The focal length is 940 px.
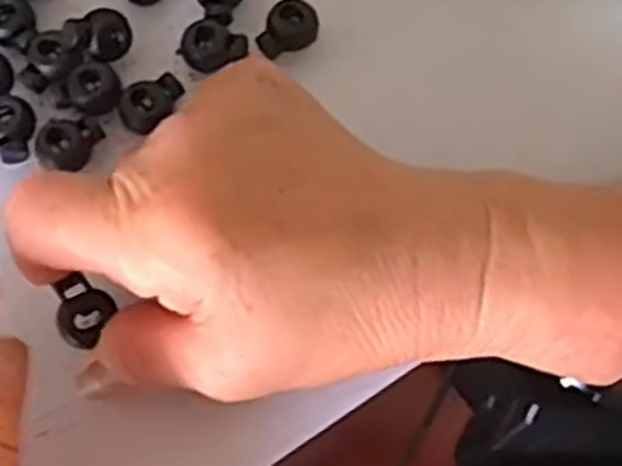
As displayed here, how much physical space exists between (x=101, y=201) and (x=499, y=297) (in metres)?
0.104

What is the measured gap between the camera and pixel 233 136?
23.5cm

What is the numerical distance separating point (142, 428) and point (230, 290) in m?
0.089

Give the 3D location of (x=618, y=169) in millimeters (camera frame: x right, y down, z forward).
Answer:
(99, -20, 300)

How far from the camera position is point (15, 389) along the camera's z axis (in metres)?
0.249

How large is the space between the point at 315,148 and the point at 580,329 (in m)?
0.086

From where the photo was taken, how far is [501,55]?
314mm

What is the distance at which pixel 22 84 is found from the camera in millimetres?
322

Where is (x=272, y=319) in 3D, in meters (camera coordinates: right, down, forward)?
(-0.009, 0.021, 0.229)

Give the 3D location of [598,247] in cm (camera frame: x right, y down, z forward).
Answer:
(7.7, 0.4, 24.9)

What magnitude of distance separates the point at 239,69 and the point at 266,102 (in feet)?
0.045

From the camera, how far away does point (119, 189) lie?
227mm

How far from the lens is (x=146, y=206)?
0.219 m

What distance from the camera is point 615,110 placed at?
303mm

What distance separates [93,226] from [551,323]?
0.121 m

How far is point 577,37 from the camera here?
1.012 feet

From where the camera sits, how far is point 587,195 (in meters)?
0.258
